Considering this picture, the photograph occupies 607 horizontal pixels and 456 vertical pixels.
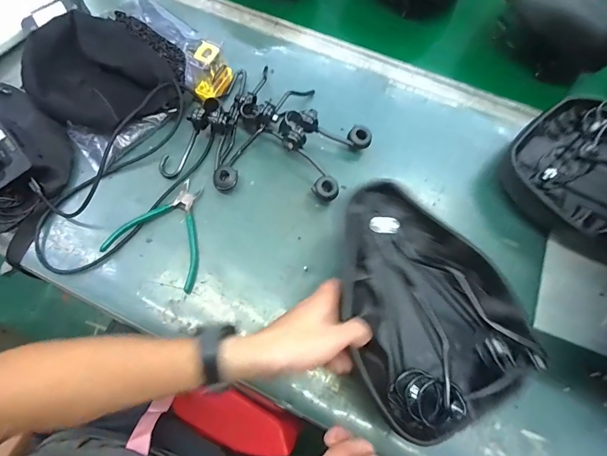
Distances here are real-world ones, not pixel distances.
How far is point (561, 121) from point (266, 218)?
16.59 inches

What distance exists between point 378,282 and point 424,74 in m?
0.379

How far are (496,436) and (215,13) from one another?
740mm

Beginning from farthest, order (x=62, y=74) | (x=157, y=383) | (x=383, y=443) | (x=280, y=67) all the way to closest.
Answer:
(x=280, y=67)
(x=62, y=74)
(x=383, y=443)
(x=157, y=383)

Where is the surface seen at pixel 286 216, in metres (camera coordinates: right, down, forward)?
(-0.025, -0.017, 0.505)

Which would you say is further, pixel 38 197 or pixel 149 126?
pixel 149 126

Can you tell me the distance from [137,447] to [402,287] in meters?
0.385

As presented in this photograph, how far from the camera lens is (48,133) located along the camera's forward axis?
19.85 inches

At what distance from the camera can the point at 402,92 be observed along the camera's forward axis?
0.583 meters

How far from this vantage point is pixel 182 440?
58.6 cm

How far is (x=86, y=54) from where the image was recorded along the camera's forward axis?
0.501m

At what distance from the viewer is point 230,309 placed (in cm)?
46.1

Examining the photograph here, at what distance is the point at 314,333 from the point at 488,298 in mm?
212

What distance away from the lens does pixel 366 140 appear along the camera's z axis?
0.518m

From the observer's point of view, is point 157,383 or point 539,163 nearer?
point 157,383

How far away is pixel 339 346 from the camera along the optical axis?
339 millimetres

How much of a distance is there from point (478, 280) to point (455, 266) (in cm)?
5.2

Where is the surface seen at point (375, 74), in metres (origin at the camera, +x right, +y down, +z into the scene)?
(0.115, -0.249, 0.590)

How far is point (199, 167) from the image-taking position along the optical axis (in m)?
0.519

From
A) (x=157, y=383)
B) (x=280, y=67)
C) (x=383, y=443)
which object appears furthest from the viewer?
(x=280, y=67)

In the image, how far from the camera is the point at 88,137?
50.4 cm

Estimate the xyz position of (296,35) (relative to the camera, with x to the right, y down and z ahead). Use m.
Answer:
(-0.013, -0.330, 0.607)

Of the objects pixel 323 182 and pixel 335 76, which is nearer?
pixel 323 182
